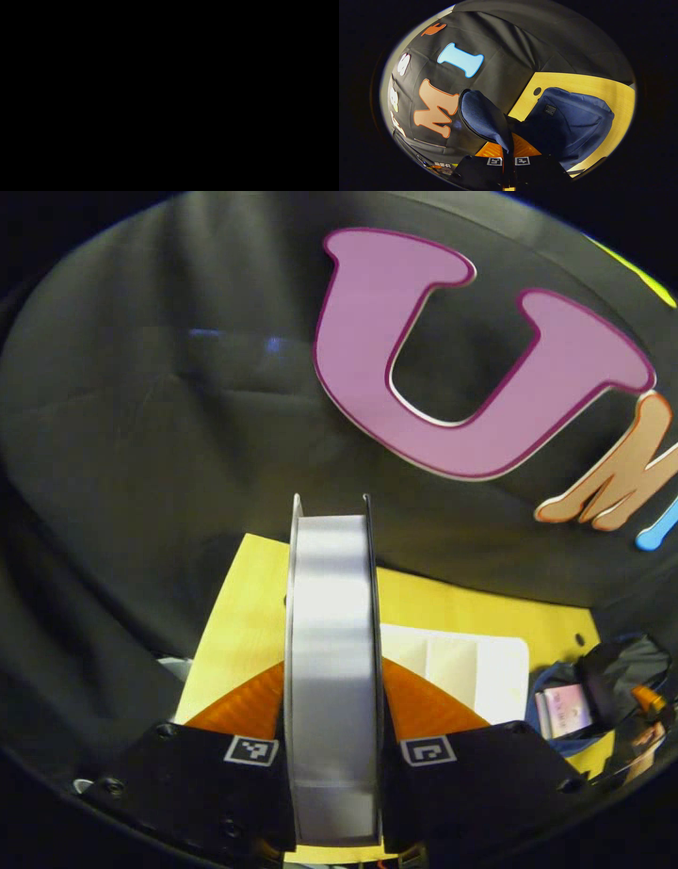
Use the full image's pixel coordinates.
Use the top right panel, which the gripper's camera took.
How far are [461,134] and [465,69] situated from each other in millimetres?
521

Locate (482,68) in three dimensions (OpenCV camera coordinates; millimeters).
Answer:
(-172, -212, 500)

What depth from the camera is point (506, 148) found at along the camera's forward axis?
0.272 ft

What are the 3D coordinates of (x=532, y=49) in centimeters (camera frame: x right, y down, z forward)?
(20.5, -47.2, 60.9)

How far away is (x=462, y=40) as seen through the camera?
0.398 meters

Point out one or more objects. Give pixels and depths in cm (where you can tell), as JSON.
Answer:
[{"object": "bench", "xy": [590, 85]}, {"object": "schoolbag", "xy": [572, 119], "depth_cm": 18.1}]

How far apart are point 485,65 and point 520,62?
28.3cm

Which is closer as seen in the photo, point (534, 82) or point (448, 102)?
point (448, 102)

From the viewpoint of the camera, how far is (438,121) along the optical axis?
40.2 cm

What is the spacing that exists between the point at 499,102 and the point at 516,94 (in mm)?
143

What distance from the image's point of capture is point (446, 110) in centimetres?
43.2

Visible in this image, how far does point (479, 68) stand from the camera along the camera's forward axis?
1.616 feet

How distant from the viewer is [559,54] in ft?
1.932

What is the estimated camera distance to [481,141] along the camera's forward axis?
59.1cm

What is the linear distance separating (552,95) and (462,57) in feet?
1.854

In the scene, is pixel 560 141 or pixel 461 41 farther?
pixel 461 41

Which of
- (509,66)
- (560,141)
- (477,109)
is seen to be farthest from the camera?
(509,66)

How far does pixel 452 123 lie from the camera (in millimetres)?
462
